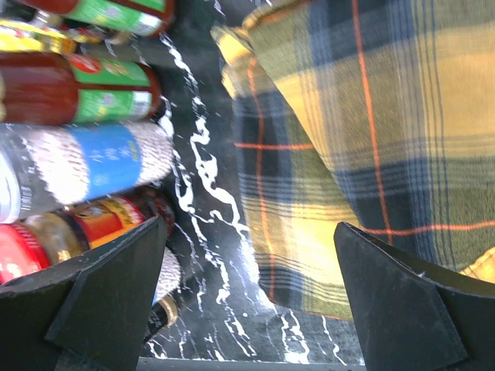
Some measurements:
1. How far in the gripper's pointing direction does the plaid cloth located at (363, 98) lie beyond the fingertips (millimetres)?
54
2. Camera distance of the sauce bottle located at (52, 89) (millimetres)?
200
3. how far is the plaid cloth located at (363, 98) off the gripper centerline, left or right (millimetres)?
right 60
